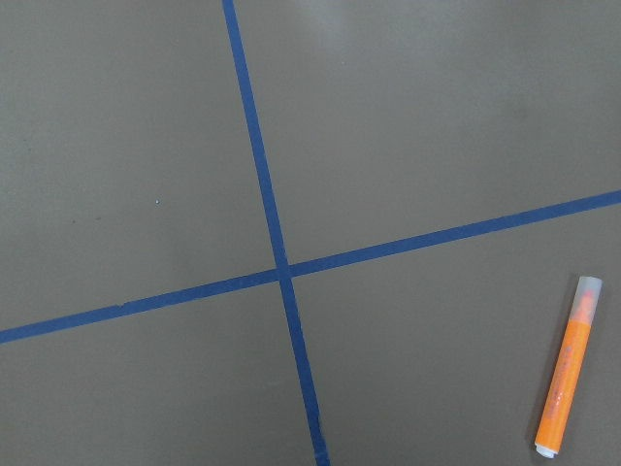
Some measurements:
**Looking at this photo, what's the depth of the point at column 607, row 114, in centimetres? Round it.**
37 cm

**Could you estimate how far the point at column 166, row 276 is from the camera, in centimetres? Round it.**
37 cm

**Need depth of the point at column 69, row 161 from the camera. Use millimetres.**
393 mm

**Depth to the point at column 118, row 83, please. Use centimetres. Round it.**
41 cm

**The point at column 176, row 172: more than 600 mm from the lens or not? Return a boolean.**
false

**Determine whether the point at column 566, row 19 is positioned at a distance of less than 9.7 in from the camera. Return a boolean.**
false

